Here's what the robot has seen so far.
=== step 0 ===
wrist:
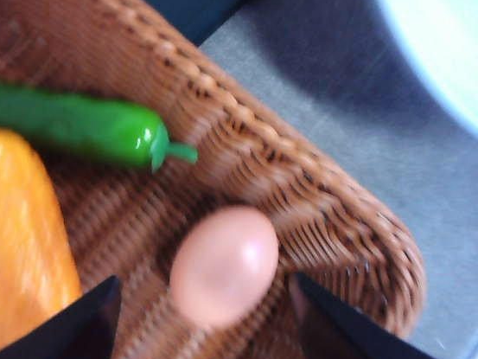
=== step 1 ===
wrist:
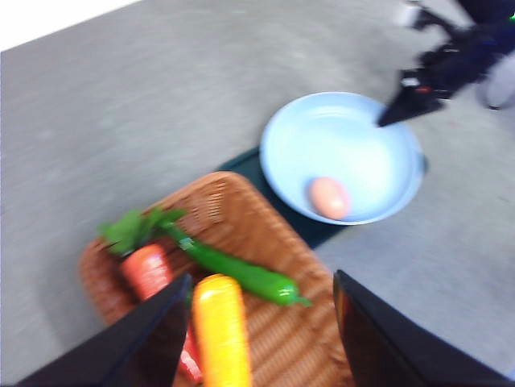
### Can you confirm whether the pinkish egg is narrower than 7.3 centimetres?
yep

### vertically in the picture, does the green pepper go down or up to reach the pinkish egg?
up

